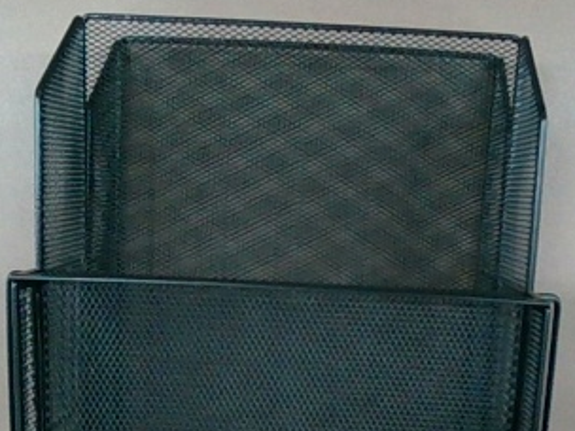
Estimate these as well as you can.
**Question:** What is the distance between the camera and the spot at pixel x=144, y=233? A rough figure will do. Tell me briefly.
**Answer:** 48 cm from the camera.

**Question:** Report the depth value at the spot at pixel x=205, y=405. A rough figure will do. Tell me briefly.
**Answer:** Estimated at 47 cm.

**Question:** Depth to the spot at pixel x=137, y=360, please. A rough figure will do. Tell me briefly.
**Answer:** It's roughly 48 cm from the lens.

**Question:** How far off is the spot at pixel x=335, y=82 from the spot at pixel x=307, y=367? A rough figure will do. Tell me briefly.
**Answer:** Roughly 18 cm.

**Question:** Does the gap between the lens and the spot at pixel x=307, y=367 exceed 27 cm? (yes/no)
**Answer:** yes

